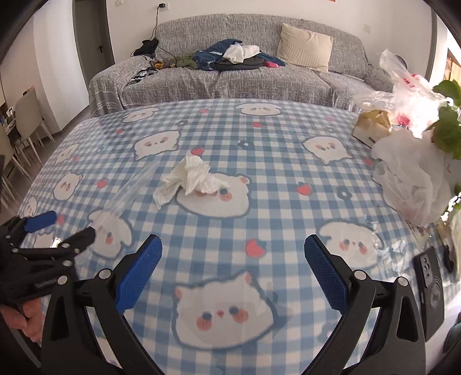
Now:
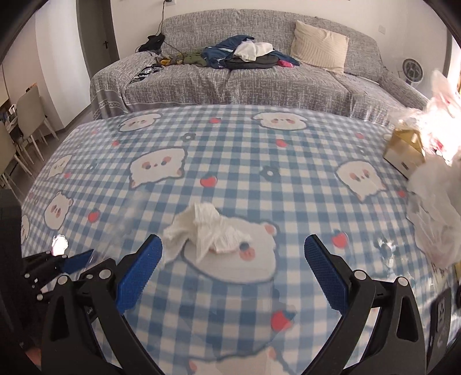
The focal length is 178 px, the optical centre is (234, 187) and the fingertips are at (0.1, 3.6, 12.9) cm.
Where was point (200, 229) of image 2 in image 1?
[189, 172]
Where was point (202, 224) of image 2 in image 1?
[191, 168]
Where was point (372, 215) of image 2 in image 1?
[335, 174]
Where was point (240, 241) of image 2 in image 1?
[220, 186]
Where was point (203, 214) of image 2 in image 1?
[192, 161]
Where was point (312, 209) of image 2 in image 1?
[279, 167]
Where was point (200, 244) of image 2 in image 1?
[189, 182]
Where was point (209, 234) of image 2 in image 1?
[196, 175]
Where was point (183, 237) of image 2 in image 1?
[176, 185]
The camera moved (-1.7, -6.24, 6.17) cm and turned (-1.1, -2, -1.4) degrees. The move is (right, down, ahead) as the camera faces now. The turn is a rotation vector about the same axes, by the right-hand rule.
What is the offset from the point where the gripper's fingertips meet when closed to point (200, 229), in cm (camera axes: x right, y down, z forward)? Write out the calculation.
In image 1: (189, 172)
Lens distortion: small
With the camera's turn undone = (189, 172) rotated by (1.1, 2, 1.4) degrees = (196, 168)
Disparity in y = 168 - 229 = -61 px
Pixels from centre = 168 - 187 = -19 px
Depth = (focal length · move down - pixels from centre · move ahead) / disparity = (178 · (-6.24) - (-19) · 6.17) / (-61) = (-1110.72 - (-117.23)) / (-61) = -993.49 / (-61) = 16.3 cm
Right of the camera = (x - centre x) · depth / focal length = (200 - 234) · 16.3 / 178 = -3.1 cm
Down from the camera = (y - centre y) · depth / focal length = (229 - 187) · 16.3 / 178 = 3.8 cm
From the fingertips = (right, down, depth) - fingertips = (-3.1, 3.8, 16.3) - (0.1, 3.6, 12.9) = (-3.2, 0.2, 3.4) cm
Between the fingers? no
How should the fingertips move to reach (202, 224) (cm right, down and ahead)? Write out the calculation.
In image 1: (191, 168)
Lens distortion: small
With the camera's turn undone = (191, 168) rotated by (1.1, 2, 1.4) degrees = (198, 164)
Disparity in y = 164 - 224 = -60 px
Pixels from centre = 164 - 187 = -23 px
Depth = (focal length · move down - pixels from centre · move ahead) / disparity = (178 · (-6.24) - (-23) · 6.17) / (-60) = (-1110.72 - (-141.91)) / (-60) = -968.81 / (-60) = 16.1 cm
Right of the camera = (x - centre x) · depth / focal length = (202 - 234) · 16.1 / 178 = -2.9 cm
Down from the camera = (y - centre y) · depth / focal length = (224 - 187) · 16.1 / 178 = 3.3 cm
From the fingertips = (right, down, depth) - fingertips = (-2.9, 3.3, 16.1) - (0.1, 3.6, 12.9) = (-3.0, -0.3, 3.2) cm
Between the fingers? no
